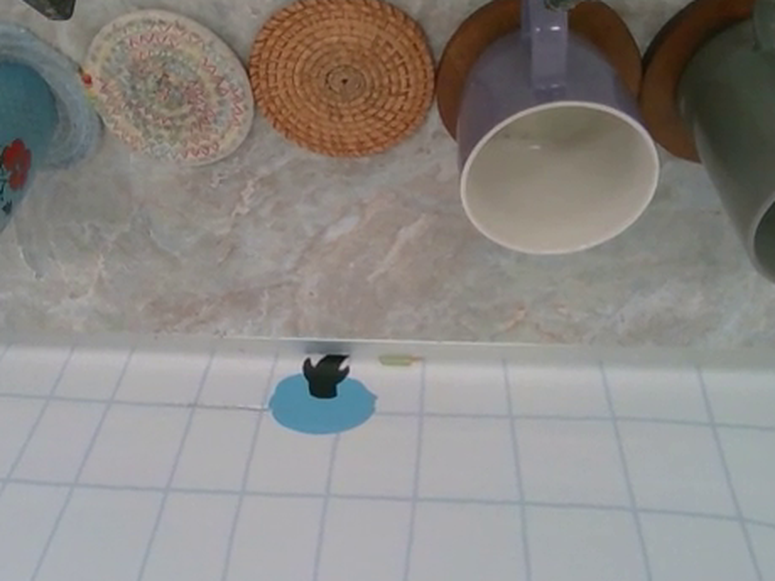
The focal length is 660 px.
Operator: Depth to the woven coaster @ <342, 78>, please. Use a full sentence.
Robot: From the lens, the woven coaster @ <342, 78> is about 382 mm away.
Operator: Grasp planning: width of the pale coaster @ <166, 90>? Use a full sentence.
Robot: The span of the pale coaster @ <166, 90> from edge to edge is 105 mm.
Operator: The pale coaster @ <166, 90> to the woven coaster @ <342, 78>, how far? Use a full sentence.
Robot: The distance of the pale coaster @ <166, 90> from the woven coaster @ <342, 78> is about 107 mm.
